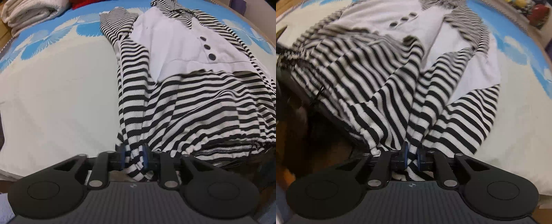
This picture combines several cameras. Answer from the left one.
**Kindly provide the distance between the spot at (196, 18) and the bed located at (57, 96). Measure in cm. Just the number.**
54

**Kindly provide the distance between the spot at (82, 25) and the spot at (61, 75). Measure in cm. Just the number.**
32

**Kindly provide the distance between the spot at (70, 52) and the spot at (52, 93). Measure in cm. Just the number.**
16

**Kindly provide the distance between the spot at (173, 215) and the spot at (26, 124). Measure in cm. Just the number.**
33

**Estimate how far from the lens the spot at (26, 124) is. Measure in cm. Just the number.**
22

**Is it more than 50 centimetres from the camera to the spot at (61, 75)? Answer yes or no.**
no

